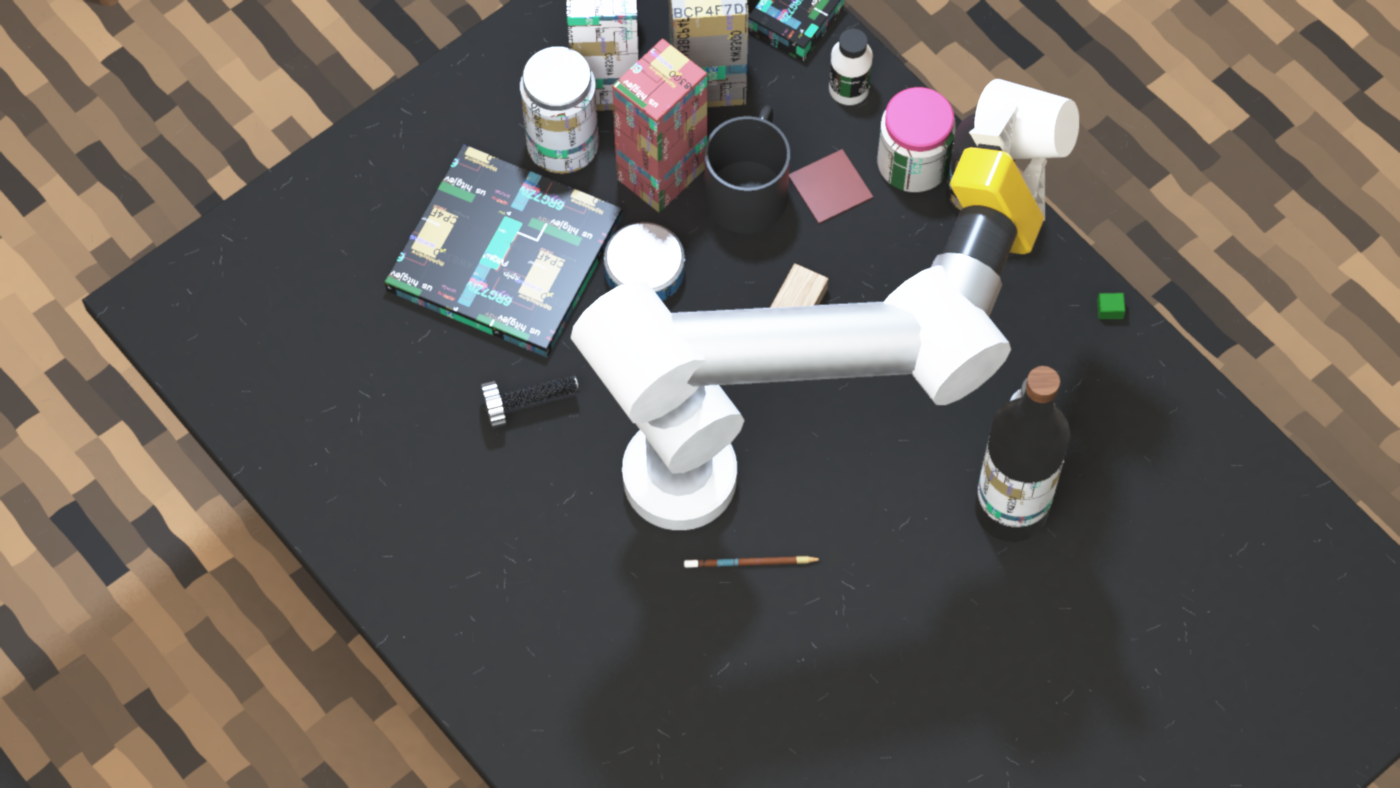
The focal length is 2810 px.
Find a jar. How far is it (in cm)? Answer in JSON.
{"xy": [916, 139], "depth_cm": 296.2}
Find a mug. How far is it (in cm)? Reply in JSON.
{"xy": [747, 173], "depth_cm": 305.4}
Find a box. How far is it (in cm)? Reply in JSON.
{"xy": [604, 41], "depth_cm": 296.6}
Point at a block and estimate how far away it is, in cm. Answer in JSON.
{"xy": [1111, 306], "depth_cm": 296.7}
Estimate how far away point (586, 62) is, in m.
2.951
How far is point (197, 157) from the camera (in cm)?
378.4
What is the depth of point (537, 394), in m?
2.910
